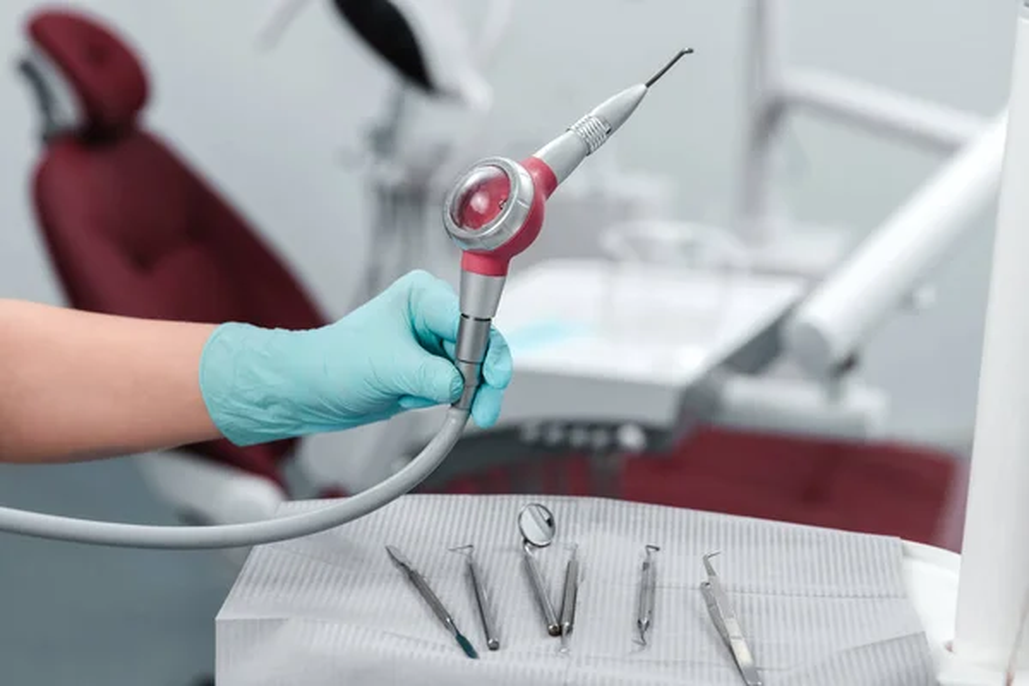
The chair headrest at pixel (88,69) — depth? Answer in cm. 217.2
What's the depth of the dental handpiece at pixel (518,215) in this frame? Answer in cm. 93.7
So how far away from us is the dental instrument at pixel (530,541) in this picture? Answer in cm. 103.7
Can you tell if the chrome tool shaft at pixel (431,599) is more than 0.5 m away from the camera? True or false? true
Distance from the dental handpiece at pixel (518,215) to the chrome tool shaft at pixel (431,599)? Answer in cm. 21.7
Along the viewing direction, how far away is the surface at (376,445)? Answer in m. 1.954
